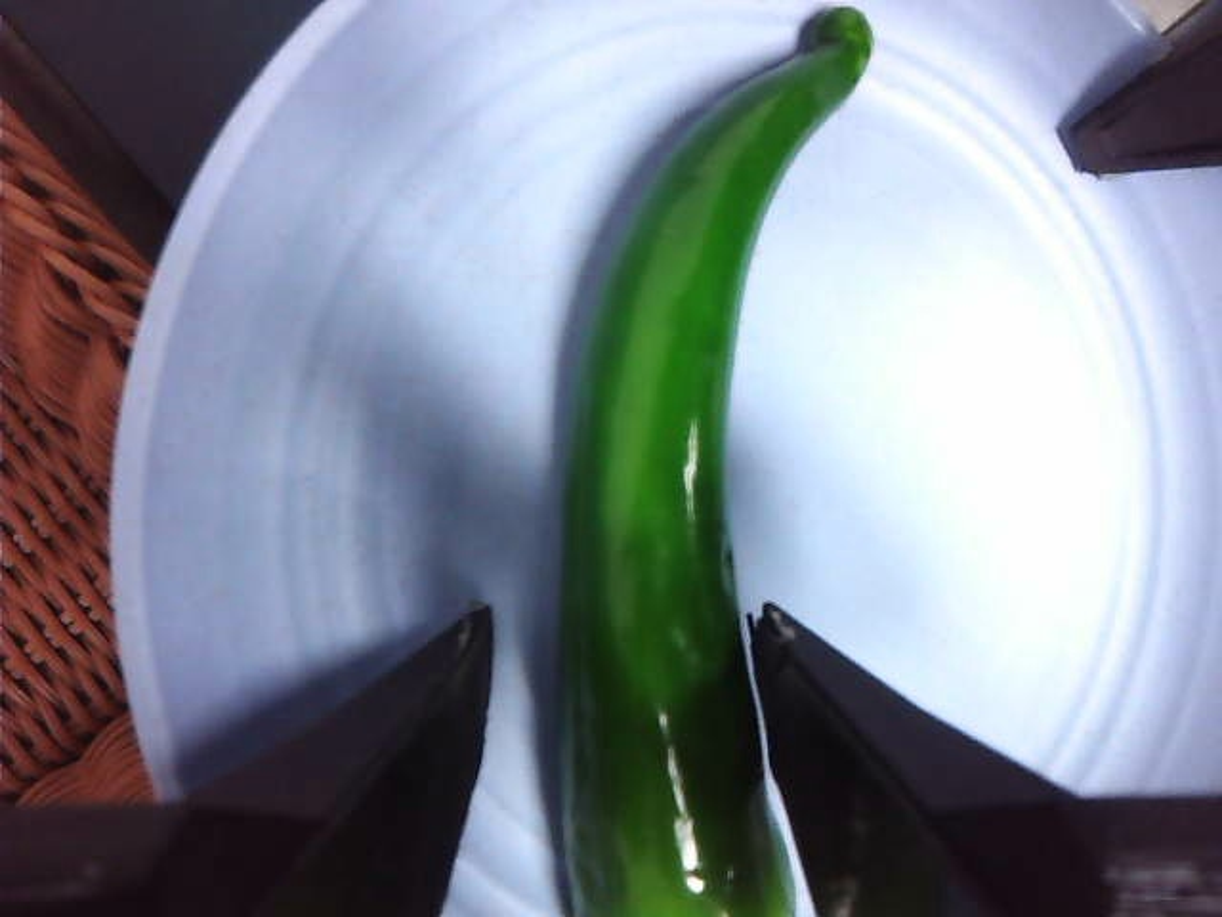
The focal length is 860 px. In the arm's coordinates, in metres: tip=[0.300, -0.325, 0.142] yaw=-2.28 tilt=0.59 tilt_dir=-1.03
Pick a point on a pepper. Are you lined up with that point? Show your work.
Pepper: at (659, 537)
Spot straight below the gripper: (632, 667)
Error right in the image ≈ 0.004 m
Error up in the image ≈ 0.019 m
Image right, in the arm's axes = (cos(yaw), sin(yaw)) = (cos(-2.28), sin(-2.28)) = (-0.651, -0.759)
Image up, in the arm's axes = (-sin(yaw), cos(yaw)) = (0.759, -0.651)
Move = error right × image right + error up × image up = 0.004 × (-0.651, -0.759) + 0.019 × (0.759, -0.651) = (0.012, -0.015) m
Target = tip + move = (0.300, -0.325) + (0.012, -0.015) = (0.312, -0.340) m
Length of the move = √(0.012² + (-0.015)²) = 0.019 m
Lined up (within 0.02 m)? 0.019 < 0.02, so yes
